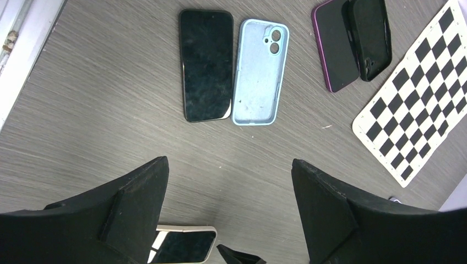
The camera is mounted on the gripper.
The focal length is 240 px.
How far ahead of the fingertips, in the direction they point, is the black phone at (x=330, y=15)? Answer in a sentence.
Depth-wise, along the approach, the black phone at (x=330, y=15) lies in front of the fingers by 29.6 centimetres.
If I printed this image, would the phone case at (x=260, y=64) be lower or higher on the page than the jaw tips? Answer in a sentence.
In the image, the phone case at (x=260, y=64) appears higher than the jaw tips.
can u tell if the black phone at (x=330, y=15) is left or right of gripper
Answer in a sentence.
Measured against the claw, the black phone at (x=330, y=15) lies right.
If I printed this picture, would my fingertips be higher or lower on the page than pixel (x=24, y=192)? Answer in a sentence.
The fingertips are higher in the picture.
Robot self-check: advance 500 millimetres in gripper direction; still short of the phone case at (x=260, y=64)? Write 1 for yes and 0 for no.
0
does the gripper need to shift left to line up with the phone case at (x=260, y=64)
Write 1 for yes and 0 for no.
0
